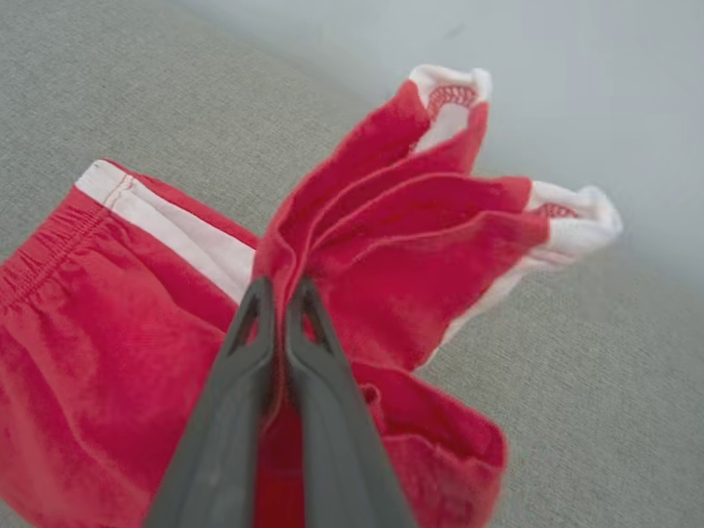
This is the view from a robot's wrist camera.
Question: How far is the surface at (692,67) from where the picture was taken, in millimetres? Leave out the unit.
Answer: 343

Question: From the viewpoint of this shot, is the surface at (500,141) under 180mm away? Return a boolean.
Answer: False

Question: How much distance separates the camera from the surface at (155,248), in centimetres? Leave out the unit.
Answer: 17.8

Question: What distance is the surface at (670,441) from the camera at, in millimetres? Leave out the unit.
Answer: 258

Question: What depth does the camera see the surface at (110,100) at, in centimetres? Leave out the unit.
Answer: 25.2

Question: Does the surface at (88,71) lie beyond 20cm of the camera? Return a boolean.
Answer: True

